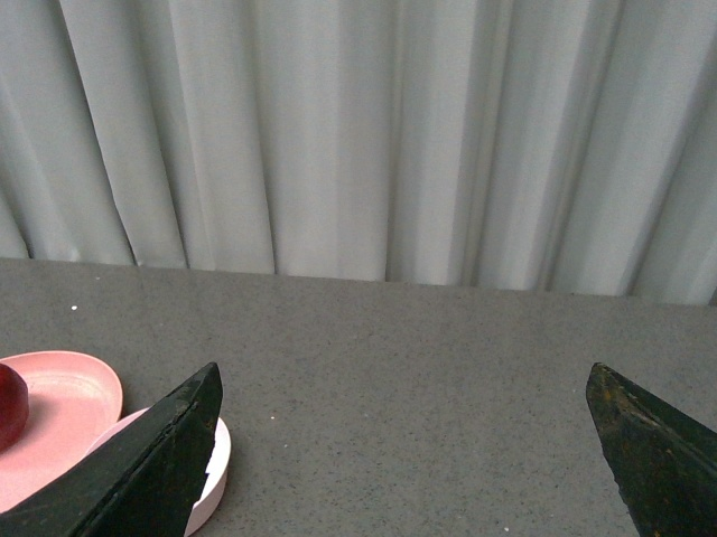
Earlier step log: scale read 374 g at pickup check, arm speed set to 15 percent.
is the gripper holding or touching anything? Nothing visible between the fingers
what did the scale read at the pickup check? 374 g
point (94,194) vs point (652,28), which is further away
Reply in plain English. Ranking point (94,194) and point (652,28) by depth, the farther comes out as point (94,194).
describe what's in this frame Two dark gripper fingers are open over a speckled gray surface, with a pink dish holding a dark red round object and a pink-and-white bowl at the left, and a pale curtain behind.
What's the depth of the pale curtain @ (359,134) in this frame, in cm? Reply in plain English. Looking through the camera, the pale curtain @ (359,134) is about 57.8 centimeters away.
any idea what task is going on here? Unclear, maybe moving the dark red object between dishes
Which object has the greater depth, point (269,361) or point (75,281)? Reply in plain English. Of point (269,361) and point (75,281), the one farther from the camera is point (75,281).
